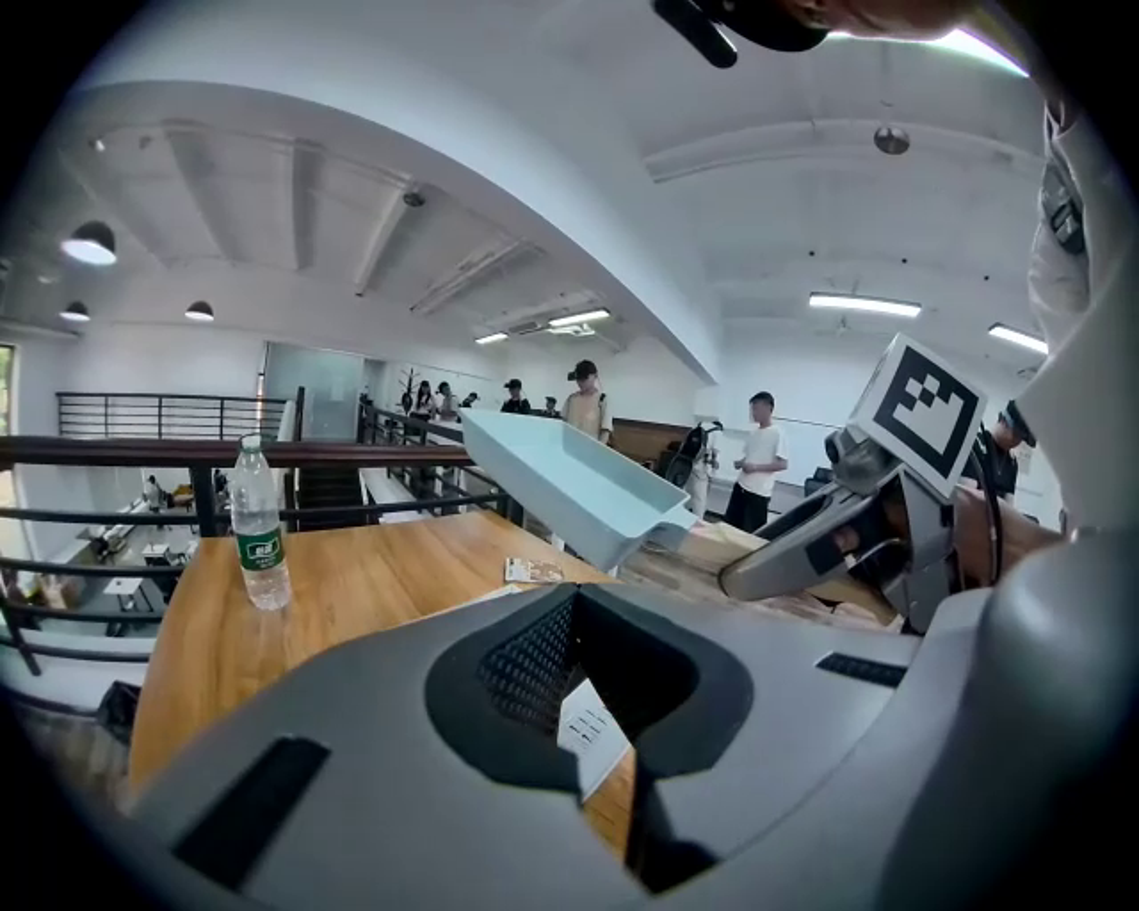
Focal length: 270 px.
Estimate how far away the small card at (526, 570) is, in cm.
69.6
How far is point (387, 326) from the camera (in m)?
4.933
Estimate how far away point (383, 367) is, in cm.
536.7
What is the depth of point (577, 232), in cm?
121.4
